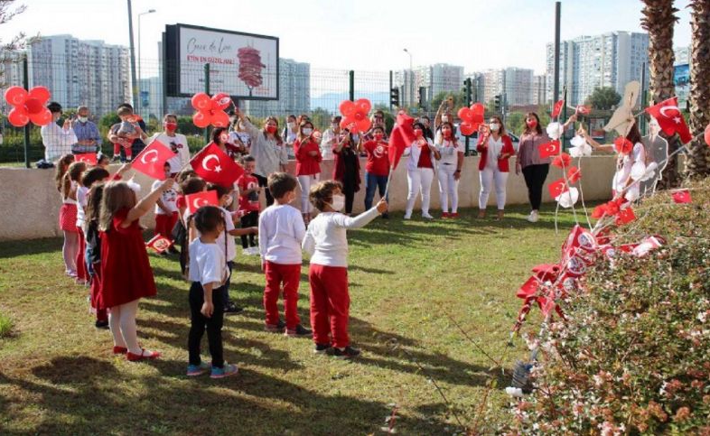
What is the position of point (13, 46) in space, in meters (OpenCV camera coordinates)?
(-2.84, -1.43, 6.21)

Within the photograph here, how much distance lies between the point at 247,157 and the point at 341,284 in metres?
4.57

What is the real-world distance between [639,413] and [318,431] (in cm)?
235

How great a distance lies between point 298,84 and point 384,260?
571cm

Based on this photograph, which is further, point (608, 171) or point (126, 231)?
point (608, 171)

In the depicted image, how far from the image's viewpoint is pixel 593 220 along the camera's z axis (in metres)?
12.6

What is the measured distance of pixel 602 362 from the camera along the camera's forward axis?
3.18 meters

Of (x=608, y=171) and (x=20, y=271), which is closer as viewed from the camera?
(x=20, y=271)

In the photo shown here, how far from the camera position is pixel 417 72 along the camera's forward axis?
16.7 m

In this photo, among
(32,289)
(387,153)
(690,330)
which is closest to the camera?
(690,330)

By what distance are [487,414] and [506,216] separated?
11.3 m

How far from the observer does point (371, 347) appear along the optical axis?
20.6 feet

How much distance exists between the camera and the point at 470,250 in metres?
10.8

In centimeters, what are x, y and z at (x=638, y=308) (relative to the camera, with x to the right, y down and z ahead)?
(137, 44, 361)

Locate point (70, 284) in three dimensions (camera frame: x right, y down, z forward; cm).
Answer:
(-324, 76, 850)

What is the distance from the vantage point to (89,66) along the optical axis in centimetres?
1257

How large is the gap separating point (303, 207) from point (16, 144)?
15.4 ft

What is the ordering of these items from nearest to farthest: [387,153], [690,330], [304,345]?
[690,330] → [304,345] → [387,153]

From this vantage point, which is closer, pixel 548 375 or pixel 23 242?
pixel 548 375

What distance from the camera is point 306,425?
4.70 metres

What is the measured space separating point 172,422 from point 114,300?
53.6 inches

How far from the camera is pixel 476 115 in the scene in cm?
1170

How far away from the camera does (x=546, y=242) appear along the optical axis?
37.7ft
